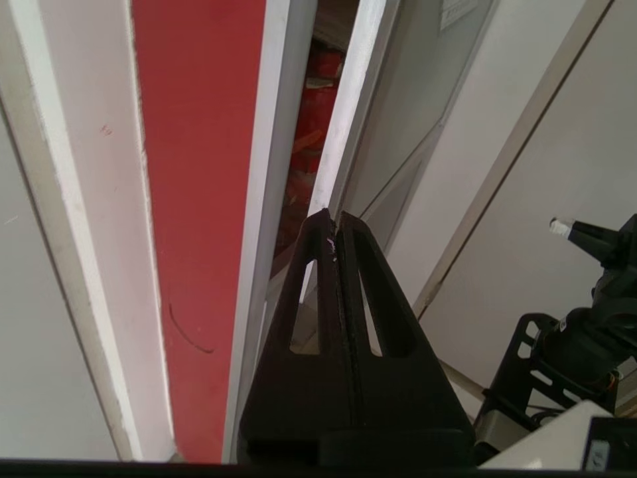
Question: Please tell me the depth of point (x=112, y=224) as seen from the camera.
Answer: About 0.542 meters from the camera.

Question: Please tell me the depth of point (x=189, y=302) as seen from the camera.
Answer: About 0.652 meters from the camera.

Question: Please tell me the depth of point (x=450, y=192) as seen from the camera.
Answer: About 1.101 meters from the camera.

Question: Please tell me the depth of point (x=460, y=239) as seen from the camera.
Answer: About 1.165 meters from the camera.

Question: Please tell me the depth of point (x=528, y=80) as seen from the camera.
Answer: About 0.886 meters from the camera.

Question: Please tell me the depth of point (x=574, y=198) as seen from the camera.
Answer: About 0.973 meters from the camera.

